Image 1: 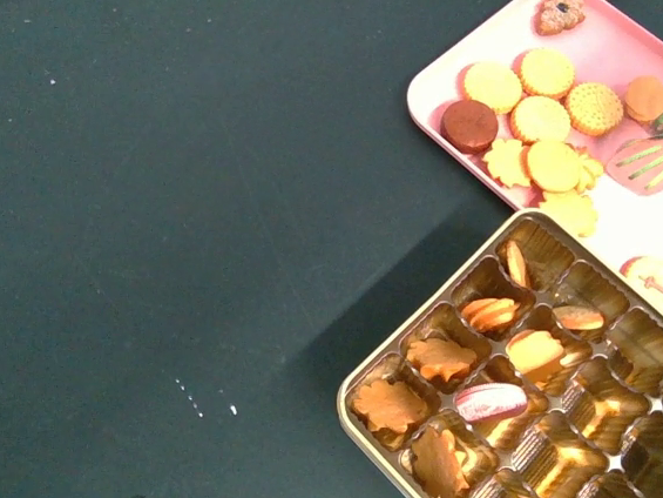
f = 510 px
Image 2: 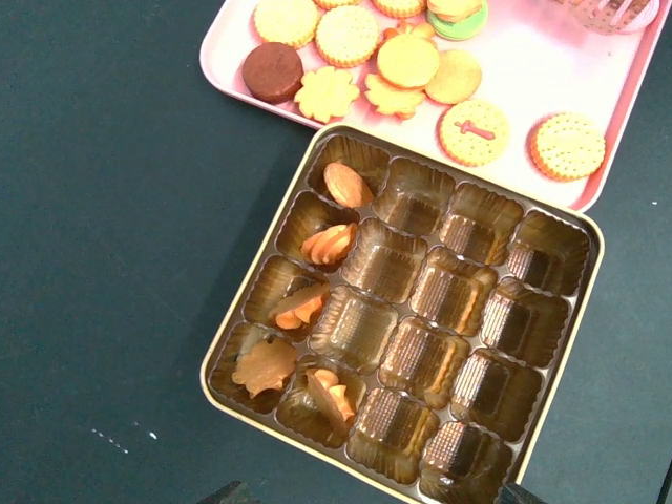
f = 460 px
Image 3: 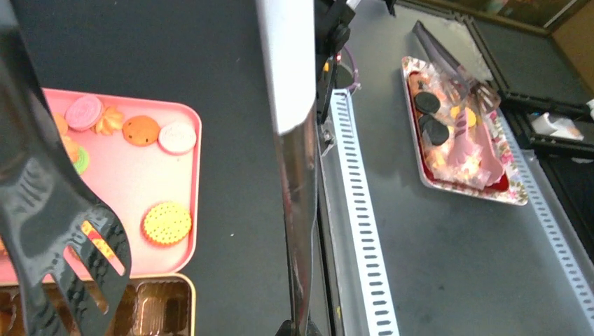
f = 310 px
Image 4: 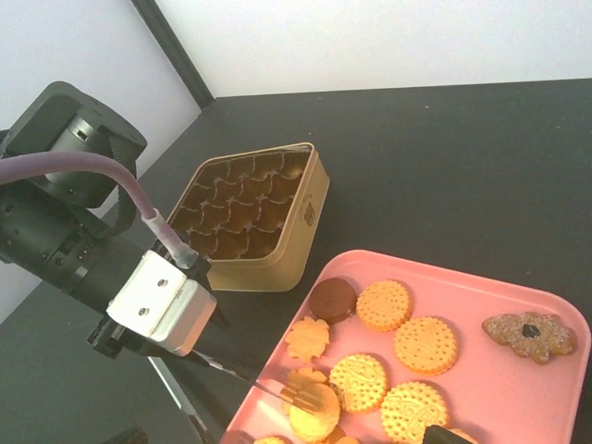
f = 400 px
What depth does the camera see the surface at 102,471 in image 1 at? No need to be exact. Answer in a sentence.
The distance from the camera to the surface at 102,471 in image 1 is 321 millimetres.
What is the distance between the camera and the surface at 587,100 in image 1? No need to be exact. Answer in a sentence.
Seen from the camera, the surface at 587,100 in image 1 lies at a depth of 394 millimetres.
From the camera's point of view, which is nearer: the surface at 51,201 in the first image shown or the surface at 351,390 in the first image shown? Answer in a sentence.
In the comparison between the surface at 51,201 in the first image shown and the surface at 351,390 in the first image shown, the closer to the camera is the surface at 351,390 in the first image shown.
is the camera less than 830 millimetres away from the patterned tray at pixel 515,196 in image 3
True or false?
True
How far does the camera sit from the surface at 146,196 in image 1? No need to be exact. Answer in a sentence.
The surface at 146,196 in image 1 is at a depth of 385 millimetres.
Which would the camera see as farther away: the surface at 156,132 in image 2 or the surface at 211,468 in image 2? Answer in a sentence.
Comparing how far the surface at 156,132 in image 2 and the surface at 211,468 in image 2 are from the camera, the farther is the surface at 156,132 in image 2.
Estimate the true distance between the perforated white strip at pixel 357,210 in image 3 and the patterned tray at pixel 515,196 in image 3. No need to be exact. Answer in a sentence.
The actual distance between the perforated white strip at pixel 357,210 in image 3 and the patterned tray at pixel 515,196 in image 3 is close to 303 millimetres.
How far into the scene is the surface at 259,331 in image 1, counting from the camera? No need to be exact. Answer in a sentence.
The estimated depth of the surface at 259,331 in image 1 from the camera is 348 millimetres.
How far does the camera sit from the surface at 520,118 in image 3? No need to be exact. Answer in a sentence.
The camera is separated from the surface at 520,118 in image 3 by 666 millimetres.
